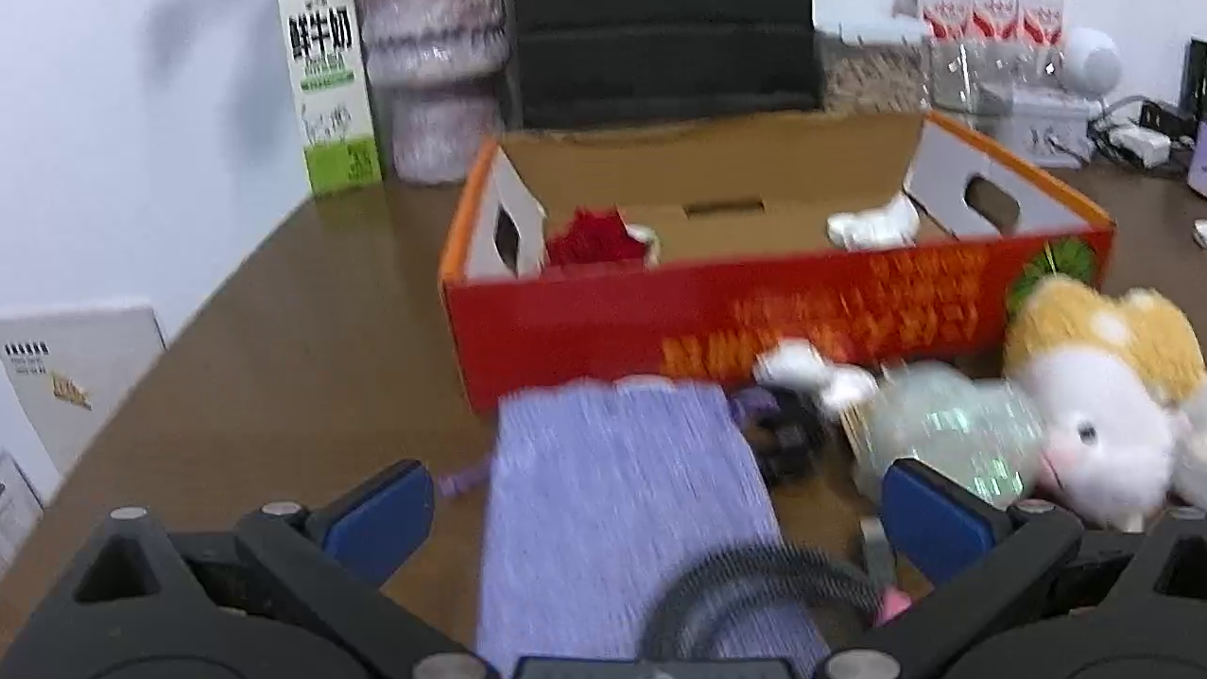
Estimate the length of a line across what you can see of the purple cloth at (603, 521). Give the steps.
Real size ≈ 9.6 cm
Edges: (483, 533), (771, 506)
Size in pixels = √((771 - 483)² + (533 - 506)²) = 289 px
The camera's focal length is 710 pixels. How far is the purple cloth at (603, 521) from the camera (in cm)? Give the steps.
Depth = focal length · real size / size in pixels = 710 · 9.6 / 289 = 23.6 cm
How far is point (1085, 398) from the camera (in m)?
0.229
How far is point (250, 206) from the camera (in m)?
0.741
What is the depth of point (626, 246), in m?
0.403
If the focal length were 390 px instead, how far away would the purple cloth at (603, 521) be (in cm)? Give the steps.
Depth = focal length · real size / size in pixels = 390 · 9.6 / 289 = 13.0 cm
